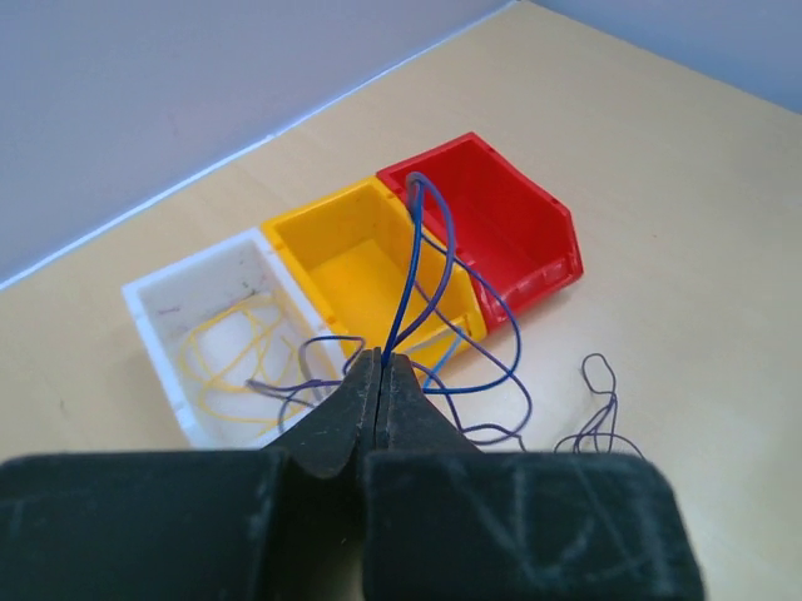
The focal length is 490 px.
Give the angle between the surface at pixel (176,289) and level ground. 87 degrees.
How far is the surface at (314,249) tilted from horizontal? 88 degrees.
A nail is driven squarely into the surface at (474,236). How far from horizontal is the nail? 89 degrees.
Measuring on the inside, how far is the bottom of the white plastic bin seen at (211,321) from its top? 7.5 cm.
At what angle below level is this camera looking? 55 degrees.
